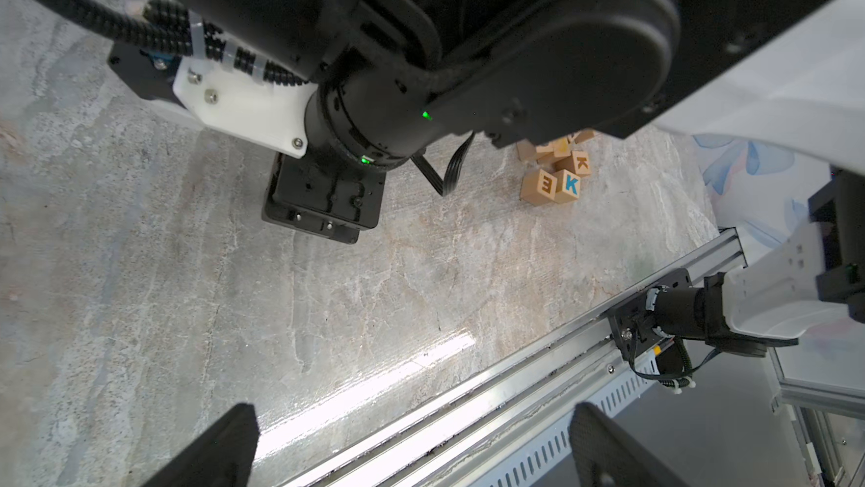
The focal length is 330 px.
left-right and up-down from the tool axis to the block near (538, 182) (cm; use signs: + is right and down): +15, +5
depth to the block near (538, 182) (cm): 40
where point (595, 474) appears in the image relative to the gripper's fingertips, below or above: below
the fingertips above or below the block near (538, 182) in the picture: below
